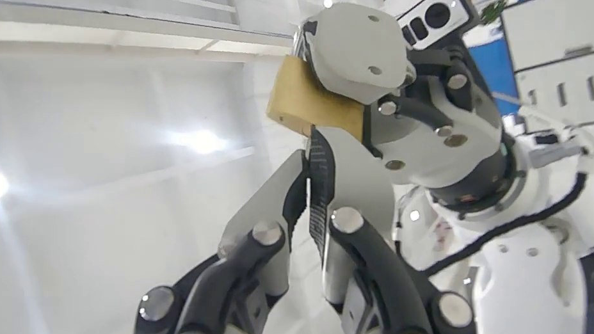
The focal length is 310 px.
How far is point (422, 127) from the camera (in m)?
0.162
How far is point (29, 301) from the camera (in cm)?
265.4
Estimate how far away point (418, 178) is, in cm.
19.6
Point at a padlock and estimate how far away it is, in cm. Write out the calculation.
Pixel: (308, 107)
Opposite edges: (274, 83), (363, 127)
Size in pixels = sqrt((363 - 274)^2 + (127 - 83)^2) = 99 px
Actual size: about 4.6 cm
Depth = focal length * actual size / size in pixels = 310 * 4.6 / 99 = 14.4 cm
